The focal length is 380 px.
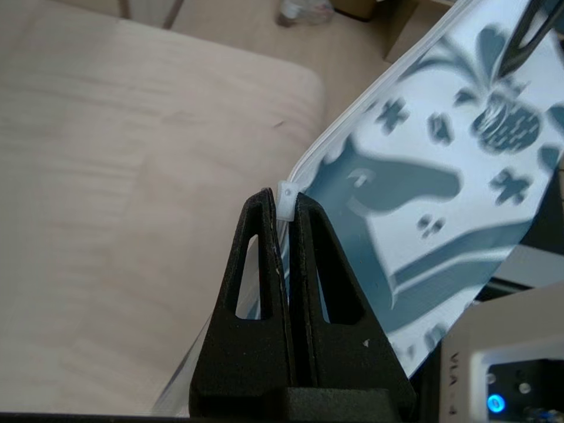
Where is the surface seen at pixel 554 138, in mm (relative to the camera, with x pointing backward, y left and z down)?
(-154, -103, -28)

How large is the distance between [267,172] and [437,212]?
157mm

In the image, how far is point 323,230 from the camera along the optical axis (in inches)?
4.33

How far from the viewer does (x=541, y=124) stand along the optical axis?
0.509ft

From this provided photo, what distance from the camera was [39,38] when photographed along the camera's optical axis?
0.950ft

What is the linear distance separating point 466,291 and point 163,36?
30.0 centimetres

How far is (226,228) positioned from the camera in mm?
257

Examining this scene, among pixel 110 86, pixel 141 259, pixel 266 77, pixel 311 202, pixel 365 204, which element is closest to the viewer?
pixel 311 202

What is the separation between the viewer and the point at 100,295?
0.723ft

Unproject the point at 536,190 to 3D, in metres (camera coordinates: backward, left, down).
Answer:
(-0.151, -0.094, -0.008)

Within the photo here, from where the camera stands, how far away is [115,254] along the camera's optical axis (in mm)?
233

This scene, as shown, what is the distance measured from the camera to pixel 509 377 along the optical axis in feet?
1.448

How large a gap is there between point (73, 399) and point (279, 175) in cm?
19.2

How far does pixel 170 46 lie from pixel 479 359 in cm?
41.1

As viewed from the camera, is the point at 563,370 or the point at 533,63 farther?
the point at 563,370

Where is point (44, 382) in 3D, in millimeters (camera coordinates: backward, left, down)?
(-195, 130, 94)

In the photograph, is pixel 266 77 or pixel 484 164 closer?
pixel 484 164

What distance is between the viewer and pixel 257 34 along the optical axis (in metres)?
1.428

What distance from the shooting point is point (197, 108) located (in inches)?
11.57

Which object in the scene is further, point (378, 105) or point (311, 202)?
point (378, 105)

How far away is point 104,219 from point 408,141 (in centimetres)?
19.1

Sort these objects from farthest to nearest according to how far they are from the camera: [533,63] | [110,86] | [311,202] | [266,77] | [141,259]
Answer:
[266,77], [110,86], [141,259], [533,63], [311,202]

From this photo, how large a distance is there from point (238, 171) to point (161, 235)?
0.073 meters
